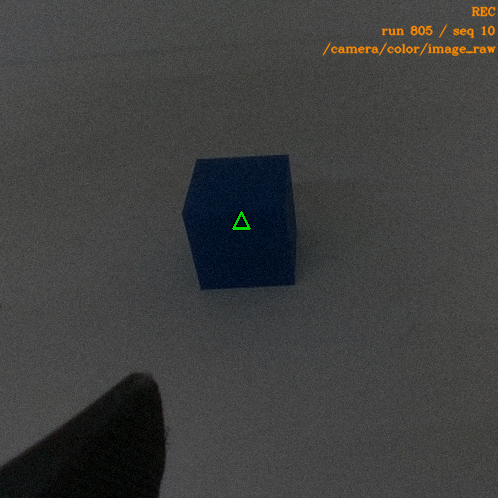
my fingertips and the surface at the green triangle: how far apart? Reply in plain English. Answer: The straight-line distance between the gripper tips and the surface at the green triangle is 19.5 cm.
